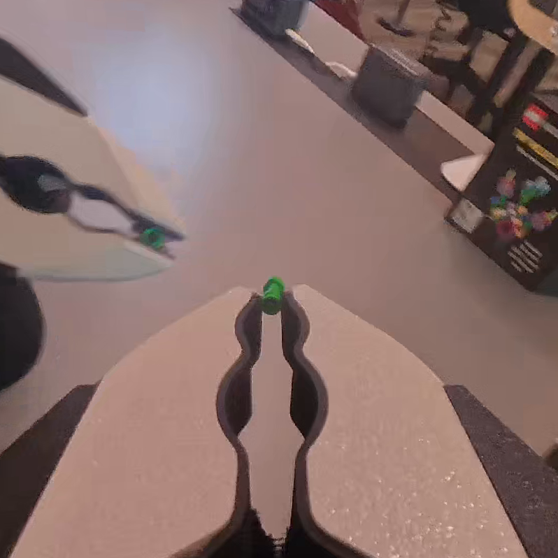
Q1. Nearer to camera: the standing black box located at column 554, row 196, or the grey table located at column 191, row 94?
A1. the standing black box

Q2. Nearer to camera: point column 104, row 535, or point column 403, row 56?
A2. point column 104, row 535

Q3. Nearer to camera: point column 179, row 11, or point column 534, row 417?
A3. point column 534, row 417

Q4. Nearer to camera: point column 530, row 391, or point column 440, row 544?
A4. point column 440, row 544

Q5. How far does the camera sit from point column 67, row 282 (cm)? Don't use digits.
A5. thirty-five centimetres

